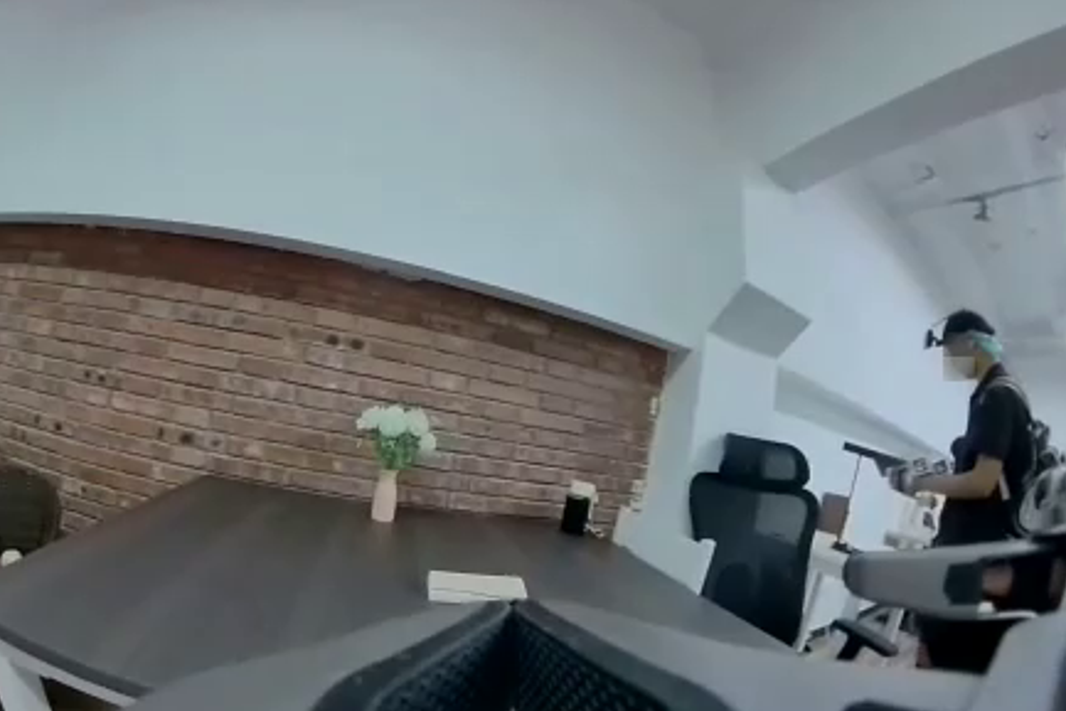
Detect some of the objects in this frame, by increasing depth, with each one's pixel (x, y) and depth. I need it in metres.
1. white book: [444, 586]; 0.563 m
2. white flower bouquet: [400, 434]; 0.821 m
3. pink vase: [385, 503]; 0.888 m
4. black office chair: [759, 512]; 1.062 m

